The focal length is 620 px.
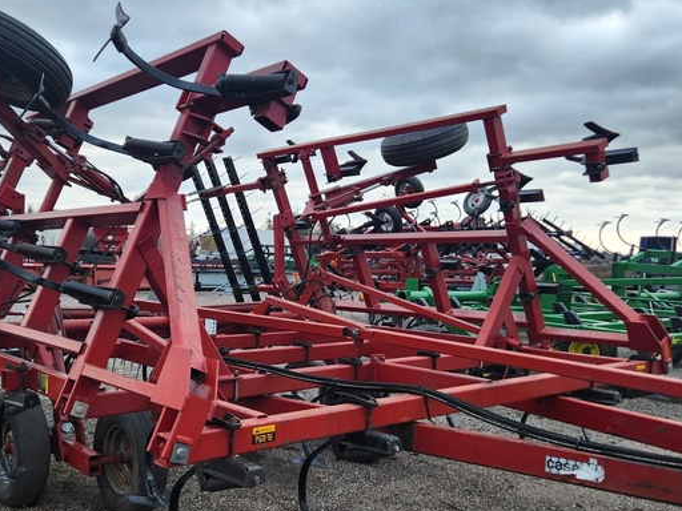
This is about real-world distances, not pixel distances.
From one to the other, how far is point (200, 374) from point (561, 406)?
1.88m

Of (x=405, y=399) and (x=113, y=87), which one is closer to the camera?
(x=405, y=399)

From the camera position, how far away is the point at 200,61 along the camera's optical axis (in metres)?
3.61

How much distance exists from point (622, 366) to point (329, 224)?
3.25 m

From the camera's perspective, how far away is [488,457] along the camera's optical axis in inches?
93.4

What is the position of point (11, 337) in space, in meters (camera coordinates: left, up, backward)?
(2.12, -0.53, -3.87)

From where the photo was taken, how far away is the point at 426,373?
11.5ft

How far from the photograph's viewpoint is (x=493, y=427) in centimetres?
533

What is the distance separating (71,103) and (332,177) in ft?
8.02

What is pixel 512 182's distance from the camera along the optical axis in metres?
4.50

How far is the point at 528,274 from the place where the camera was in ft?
14.8

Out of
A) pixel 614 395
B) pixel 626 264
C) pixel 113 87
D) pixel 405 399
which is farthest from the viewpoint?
pixel 626 264

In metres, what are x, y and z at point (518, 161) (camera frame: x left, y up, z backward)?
(-1.25, 0.65, -4.51)

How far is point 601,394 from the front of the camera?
3.33 metres

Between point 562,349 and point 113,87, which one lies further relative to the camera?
point 562,349

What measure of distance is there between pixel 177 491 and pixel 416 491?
1.83 meters

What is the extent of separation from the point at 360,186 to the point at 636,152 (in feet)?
8.14

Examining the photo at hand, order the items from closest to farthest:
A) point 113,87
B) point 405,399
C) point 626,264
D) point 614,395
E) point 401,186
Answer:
point 405,399 → point 614,395 → point 113,87 → point 401,186 → point 626,264

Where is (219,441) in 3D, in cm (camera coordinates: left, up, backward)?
(43, -66, -212)

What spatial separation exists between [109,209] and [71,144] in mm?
1305

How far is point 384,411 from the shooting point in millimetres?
2515

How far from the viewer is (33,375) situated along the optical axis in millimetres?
3292

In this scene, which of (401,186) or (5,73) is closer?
(5,73)
